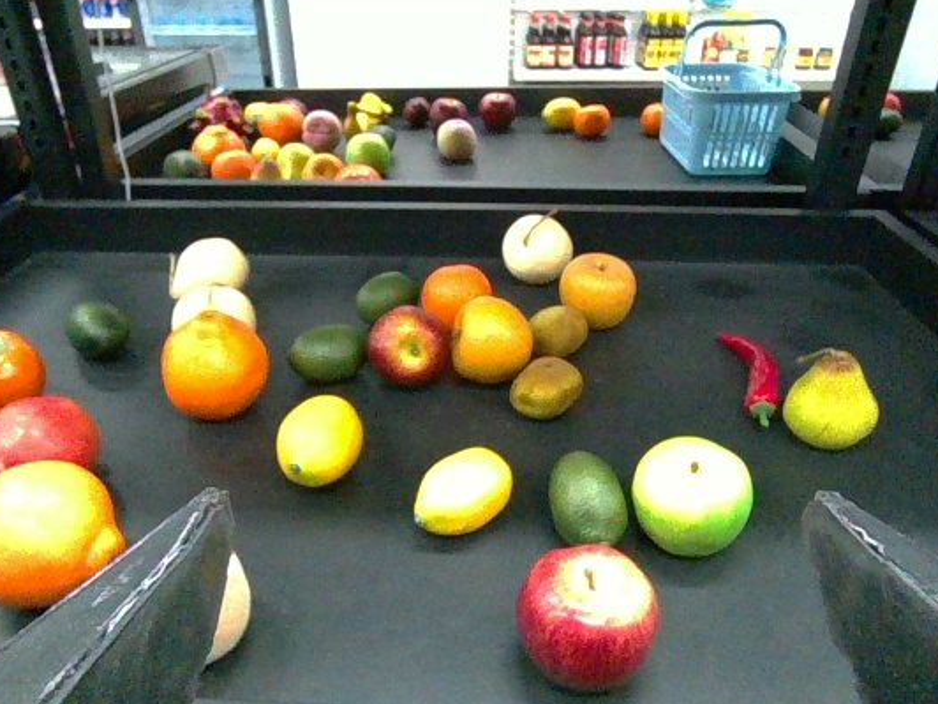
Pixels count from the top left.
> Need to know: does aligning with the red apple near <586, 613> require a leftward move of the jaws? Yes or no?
No
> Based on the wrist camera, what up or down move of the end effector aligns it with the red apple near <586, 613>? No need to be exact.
10 inches down
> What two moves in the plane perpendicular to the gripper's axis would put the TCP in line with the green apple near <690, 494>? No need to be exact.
6 inches to the right; 11 inches down
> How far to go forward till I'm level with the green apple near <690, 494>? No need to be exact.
~12 inches
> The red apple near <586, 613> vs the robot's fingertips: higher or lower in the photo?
Lower
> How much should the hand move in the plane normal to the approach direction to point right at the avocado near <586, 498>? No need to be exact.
4 inches to the right; 11 inches down
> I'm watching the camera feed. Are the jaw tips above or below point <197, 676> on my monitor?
Above
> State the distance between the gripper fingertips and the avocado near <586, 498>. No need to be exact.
~17 inches
